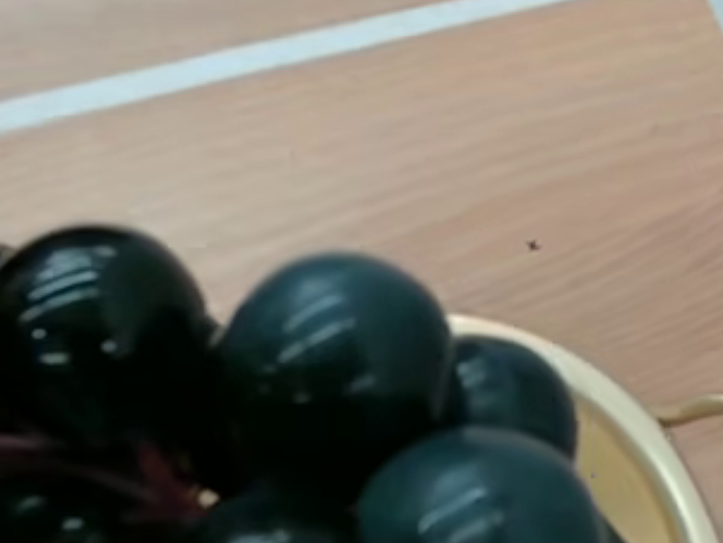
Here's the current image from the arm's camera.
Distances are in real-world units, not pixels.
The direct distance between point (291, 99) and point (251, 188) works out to 4.0 cm.
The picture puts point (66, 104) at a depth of 36.1 cm.
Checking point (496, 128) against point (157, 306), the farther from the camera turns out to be point (496, 128).
